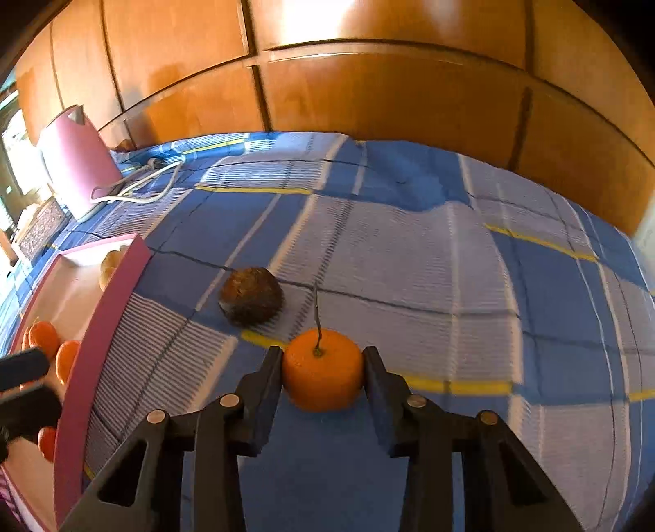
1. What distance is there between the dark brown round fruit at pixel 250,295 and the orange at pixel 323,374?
About 71 millimetres, straight-line.
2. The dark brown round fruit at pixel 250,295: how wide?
40 millimetres wide.
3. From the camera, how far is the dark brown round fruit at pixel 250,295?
That's 146 millimetres.
